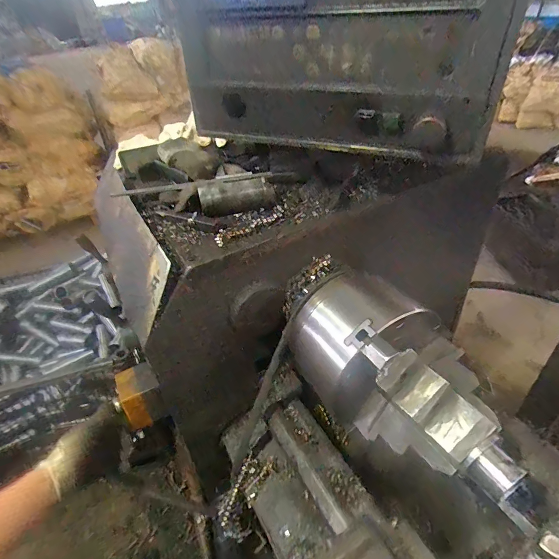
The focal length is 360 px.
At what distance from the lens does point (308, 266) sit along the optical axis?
584 millimetres

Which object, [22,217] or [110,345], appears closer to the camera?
[110,345]

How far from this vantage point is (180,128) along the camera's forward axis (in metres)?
0.806

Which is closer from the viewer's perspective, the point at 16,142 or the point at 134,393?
the point at 134,393

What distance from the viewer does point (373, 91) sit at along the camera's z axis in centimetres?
45.4

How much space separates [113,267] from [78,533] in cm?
108.0

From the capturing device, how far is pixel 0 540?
123.4 centimetres

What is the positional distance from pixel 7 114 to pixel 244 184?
227.4cm

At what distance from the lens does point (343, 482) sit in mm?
550

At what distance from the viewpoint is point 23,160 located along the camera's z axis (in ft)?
7.352

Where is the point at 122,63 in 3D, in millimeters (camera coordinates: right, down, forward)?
(-926, -1274, 2125)

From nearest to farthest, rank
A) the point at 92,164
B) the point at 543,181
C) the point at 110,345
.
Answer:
the point at 110,345, the point at 543,181, the point at 92,164

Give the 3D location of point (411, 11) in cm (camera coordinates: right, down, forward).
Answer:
(15.0, -30.5, 41.0)

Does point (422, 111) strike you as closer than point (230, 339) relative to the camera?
Yes

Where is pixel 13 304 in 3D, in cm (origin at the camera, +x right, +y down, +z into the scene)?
(-99.2, 9.2, 134.4)

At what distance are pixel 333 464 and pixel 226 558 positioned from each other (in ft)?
2.799

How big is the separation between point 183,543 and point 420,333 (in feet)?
3.806

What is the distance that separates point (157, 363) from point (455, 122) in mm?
531

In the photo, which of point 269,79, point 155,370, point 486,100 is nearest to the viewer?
point 486,100

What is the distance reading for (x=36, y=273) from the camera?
1.344m

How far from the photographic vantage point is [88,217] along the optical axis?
7.960 feet

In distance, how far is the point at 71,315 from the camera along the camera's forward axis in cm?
134.7

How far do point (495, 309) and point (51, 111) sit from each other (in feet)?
8.988
